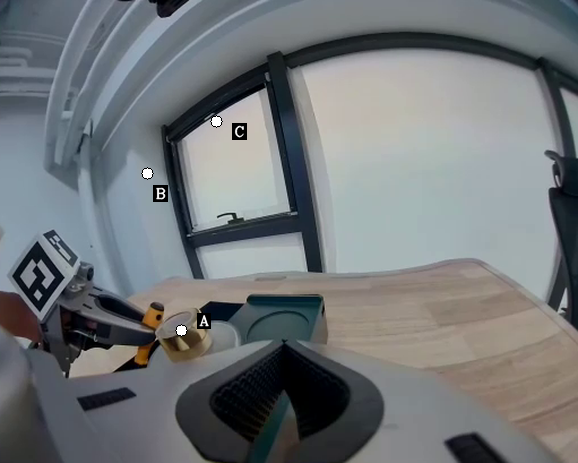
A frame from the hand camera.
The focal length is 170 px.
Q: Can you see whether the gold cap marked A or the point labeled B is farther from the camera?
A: the point labeled B
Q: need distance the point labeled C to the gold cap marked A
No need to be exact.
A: 1174 mm
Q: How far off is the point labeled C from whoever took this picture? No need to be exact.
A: 921 mm
